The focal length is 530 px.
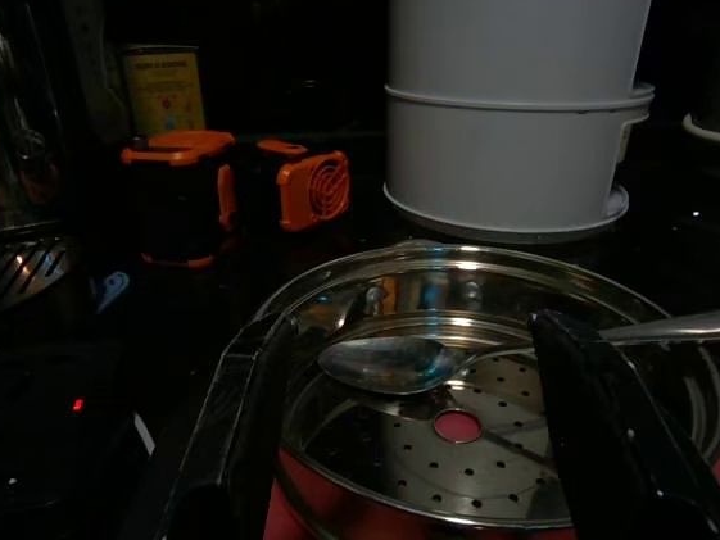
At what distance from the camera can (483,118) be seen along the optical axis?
0.389 metres

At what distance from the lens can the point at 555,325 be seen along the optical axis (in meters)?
0.099

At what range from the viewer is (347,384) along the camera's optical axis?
0.239 metres

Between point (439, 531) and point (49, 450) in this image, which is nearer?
point (439, 531)

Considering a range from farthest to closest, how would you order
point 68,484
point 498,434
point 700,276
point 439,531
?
1. point 700,276
2. point 498,434
3. point 68,484
4. point 439,531

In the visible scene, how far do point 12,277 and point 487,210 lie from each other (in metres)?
0.326

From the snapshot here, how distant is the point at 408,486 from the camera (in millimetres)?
194

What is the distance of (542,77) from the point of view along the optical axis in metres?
0.368

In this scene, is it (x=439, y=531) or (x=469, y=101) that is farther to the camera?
(x=469, y=101)

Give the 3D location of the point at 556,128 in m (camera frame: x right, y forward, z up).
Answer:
(0.147, 0.383, 0.106)

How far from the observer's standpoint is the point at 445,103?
1.300ft

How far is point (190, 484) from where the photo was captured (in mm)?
65

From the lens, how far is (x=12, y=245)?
1.097ft

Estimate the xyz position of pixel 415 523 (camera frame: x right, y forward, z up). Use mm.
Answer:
(14, 132, -65)

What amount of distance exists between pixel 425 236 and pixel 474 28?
6.41 inches

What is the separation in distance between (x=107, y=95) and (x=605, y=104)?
0.358m

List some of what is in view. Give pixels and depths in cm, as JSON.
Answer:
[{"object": "spoon", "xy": [393, 362], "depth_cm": 24.4}]

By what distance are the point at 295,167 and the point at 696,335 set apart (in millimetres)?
316
